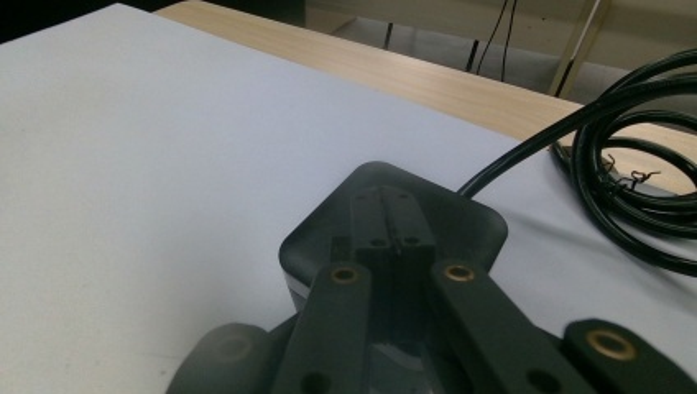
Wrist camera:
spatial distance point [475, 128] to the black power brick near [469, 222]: 14 centimeters
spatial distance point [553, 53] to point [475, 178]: 126 centimeters
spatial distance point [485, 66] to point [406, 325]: 160 centimeters
